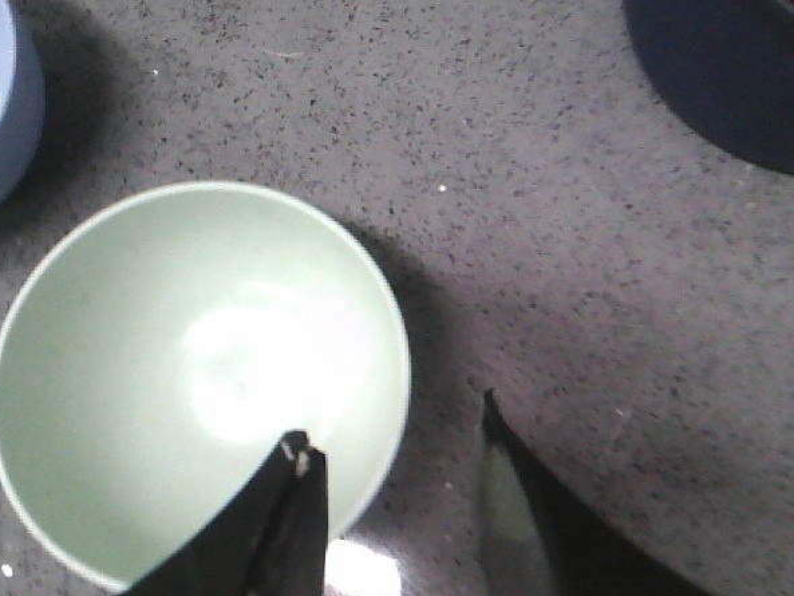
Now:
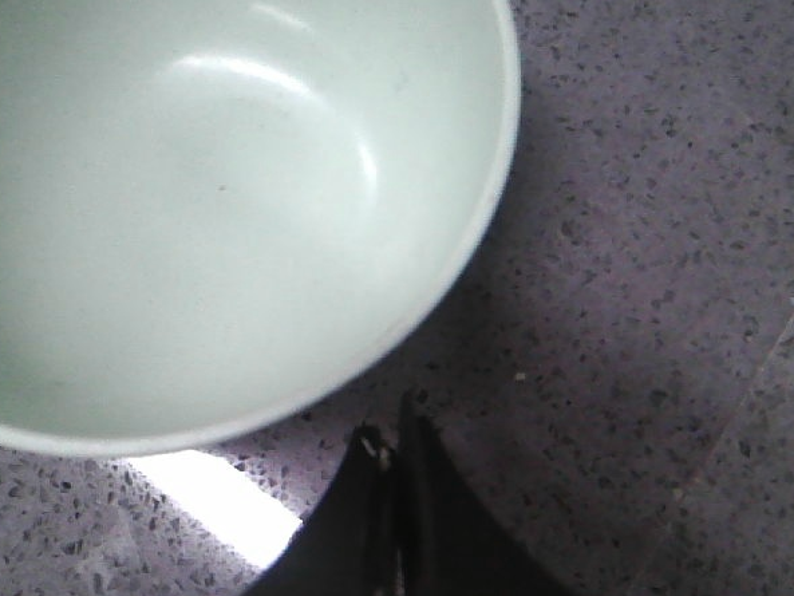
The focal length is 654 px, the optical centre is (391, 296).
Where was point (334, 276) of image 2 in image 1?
[323, 439]
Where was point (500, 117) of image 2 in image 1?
[399, 392]
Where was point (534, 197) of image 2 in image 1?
[446, 367]
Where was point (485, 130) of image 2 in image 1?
[395, 389]
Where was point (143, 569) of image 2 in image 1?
out of view
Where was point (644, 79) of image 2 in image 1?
[510, 275]
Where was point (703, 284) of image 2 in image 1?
[558, 415]
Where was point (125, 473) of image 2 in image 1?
hidden
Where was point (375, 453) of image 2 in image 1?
on the gripper
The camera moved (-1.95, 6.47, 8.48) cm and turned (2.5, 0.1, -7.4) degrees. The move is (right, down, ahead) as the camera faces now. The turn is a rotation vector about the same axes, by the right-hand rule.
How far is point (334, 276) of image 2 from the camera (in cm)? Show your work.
In image 1: (323, 439)
Lens distortion: small
Without the rotation = (323, 439) rotated by (-2.5, -0.1, 7.4) degrees = (301, 459)
Disparity in y = 459 - 276 = 183 px
Pixels from centre = 459 - 296 = 163 px
Depth = (focal length * move down - pixels from centre * move ahead) / disparity = (654 * 6.47 - 163 * 8.48) / 183 = (4231.38 - 1382.24) / 183 = 2849.14 / 183 = 15.6 cm
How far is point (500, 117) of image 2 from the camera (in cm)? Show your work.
In image 1: (399, 392)
Lens distortion: small
Without the rotation = (399, 392) rotated by (-2.5, -0.1, 7.4) degrees = (384, 421)
Disparity in y = 421 - 117 = 304 px
Pixels from centre = 421 - 296 = 125 px
Depth = (focal length * move down - pixels from centre * move ahead) / disparity = (654 * 6.47 - 125 * 8.48) / 304 = (4231.38 - 1060) / 304 = 3171.38 / 304 = 10.4 cm
